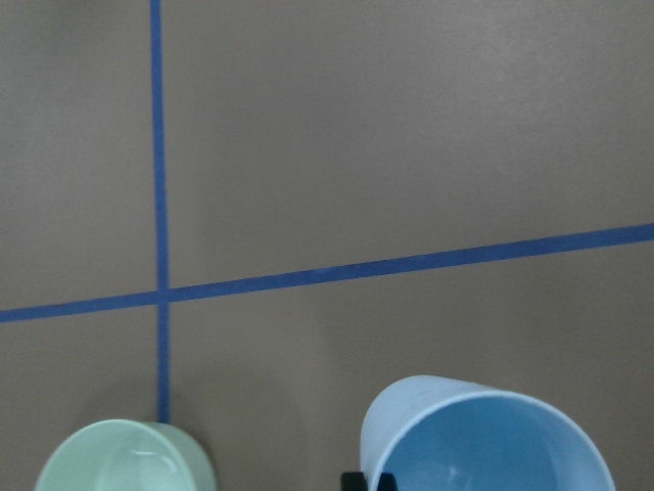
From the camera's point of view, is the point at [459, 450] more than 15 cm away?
Yes
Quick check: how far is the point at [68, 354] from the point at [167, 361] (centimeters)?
8.8 cm
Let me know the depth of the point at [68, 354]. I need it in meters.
0.371 m
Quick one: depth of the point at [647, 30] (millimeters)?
299 mm
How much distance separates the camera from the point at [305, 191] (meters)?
0.341 m
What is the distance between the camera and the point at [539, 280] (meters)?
0.292 m
